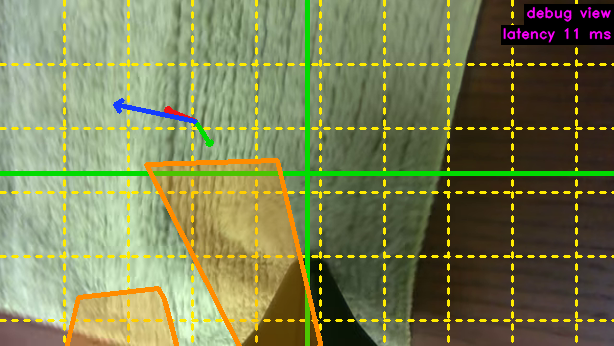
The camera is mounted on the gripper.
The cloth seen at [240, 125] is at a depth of 9.0 centimeters.
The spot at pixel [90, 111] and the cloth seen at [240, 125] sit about 5.1 centimeters from each other.
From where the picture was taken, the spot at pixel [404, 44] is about 7.9 centimeters away.
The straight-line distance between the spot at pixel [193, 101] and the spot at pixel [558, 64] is 9.6 centimeters.
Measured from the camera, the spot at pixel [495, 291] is 8.9 centimeters away.
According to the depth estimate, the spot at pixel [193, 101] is 9.0 centimeters from the camera.
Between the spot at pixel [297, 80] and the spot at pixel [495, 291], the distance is 8.2 centimeters.
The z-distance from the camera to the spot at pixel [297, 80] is 8.5 centimeters.
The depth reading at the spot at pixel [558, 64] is 7.6 centimeters.
